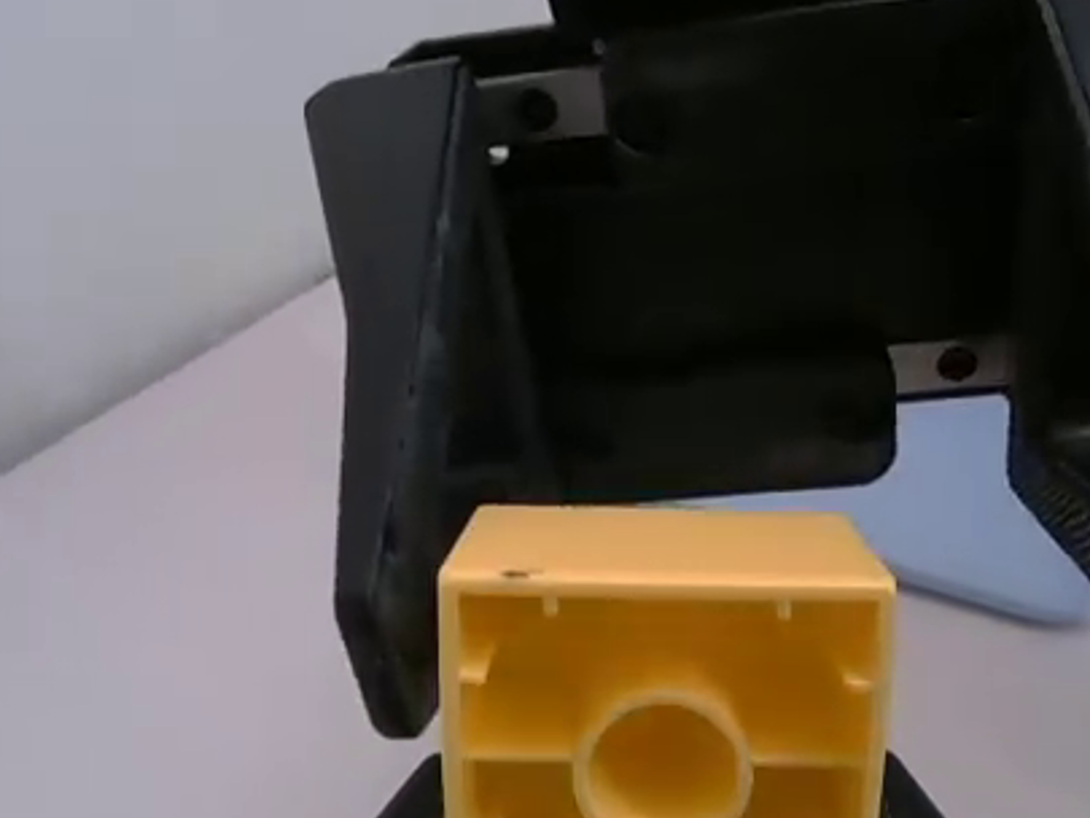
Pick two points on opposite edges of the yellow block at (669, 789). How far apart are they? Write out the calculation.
Physical size ≈ 3.1 cm
Edges: (445, 789), (878, 789)
Apparent size = 878 - 445 = 433 px
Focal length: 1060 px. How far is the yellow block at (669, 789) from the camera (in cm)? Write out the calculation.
Distance from the camera = focal length · physical size / apparent size = 1060 · 3.1 / 433 = 7.6 cm
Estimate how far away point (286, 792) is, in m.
0.36
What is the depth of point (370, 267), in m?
0.10
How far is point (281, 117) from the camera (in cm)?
67.9
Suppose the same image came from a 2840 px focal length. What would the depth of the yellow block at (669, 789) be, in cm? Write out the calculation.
Distance from the camera = focal length · physical size / apparent size = 2840 · 3.1 / 433 = 20.3 cm
